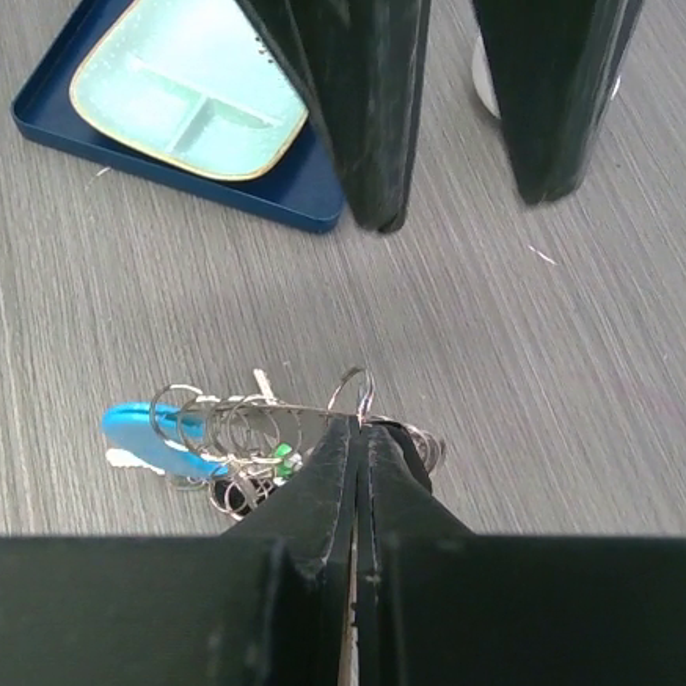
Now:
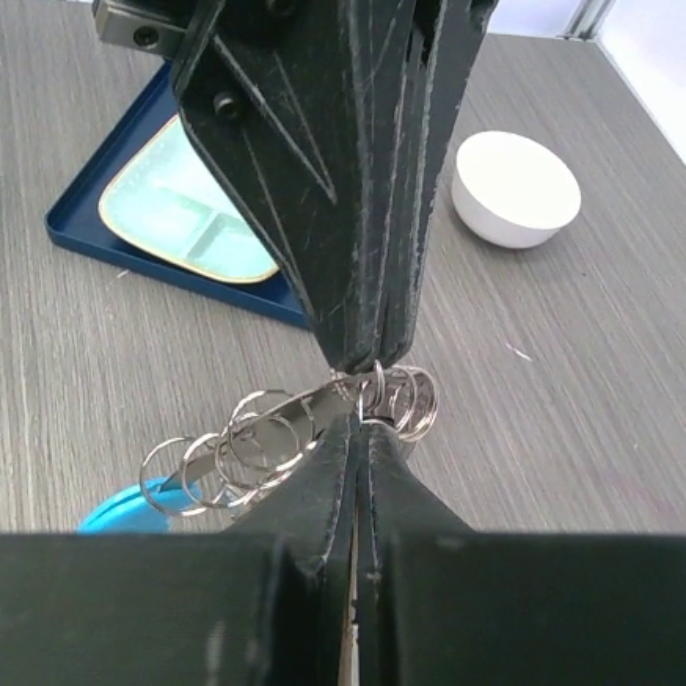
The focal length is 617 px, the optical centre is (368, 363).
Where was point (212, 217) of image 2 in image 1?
[200, 103]
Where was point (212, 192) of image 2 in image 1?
[201, 72]
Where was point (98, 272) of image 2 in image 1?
[75, 169]
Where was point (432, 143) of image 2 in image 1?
moved
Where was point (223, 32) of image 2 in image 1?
moved
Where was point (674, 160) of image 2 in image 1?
out of view
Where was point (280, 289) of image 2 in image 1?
[278, 186]
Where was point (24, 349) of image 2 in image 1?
out of view
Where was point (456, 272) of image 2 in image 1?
[475, 164]
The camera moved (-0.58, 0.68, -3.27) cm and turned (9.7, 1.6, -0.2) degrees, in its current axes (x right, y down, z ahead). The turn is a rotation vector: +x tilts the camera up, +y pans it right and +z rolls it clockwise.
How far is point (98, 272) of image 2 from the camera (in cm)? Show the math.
Same point in image 1: (75, 169)
Lens distortion: small
Corrected for the turn = (75, 169) rotated by (-9.7, -1.6, 0.2) degrees = (66, 276)
Parallax in x = 66 - 98 = -32 px
Pixels from centre = 66 - 368 = -302 px
Depth = (focal length * move right - pixels from centre * move ahead) / parallax = (617 * (-0.58) - (-302) * (-3.27)) / (-32) = (-357.86 - 987.54) / (-32) = -1345.4 / (-32) = 42.0 cm
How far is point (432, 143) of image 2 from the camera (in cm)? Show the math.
Same point in image 1: it moved, so can't triangulate
Depth ≈ 13.4 cm
